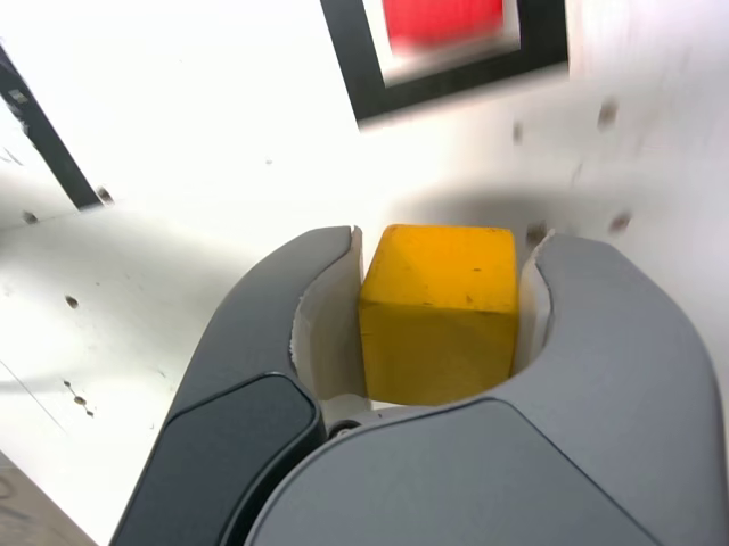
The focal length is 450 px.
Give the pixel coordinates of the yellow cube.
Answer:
[440, 309]

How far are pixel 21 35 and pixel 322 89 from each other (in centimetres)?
15.9

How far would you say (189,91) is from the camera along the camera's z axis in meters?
0.23

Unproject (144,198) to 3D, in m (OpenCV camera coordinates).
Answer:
(-0.130, -0.045, 0.264)

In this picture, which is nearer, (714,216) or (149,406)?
(714,216)

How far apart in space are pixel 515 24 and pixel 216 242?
196 mm

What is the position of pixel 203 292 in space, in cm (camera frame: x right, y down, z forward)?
(-10.5, 1.3, 29.5)

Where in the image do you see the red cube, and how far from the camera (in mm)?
[442,19], 171 mm

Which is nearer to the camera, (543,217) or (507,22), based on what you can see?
(507,22)

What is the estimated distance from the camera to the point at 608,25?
0.591ft

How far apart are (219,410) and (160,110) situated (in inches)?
8.39

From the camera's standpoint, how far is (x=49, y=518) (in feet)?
7.45

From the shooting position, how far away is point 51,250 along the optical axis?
300 millimetres

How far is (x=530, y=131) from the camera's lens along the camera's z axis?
0.21 m

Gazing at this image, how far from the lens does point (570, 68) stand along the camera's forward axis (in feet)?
0.62

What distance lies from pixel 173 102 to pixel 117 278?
13.6 centimetres

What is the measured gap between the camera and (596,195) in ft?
0.71

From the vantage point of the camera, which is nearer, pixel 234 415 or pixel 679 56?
pixel 234 415

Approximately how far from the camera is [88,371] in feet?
1.20
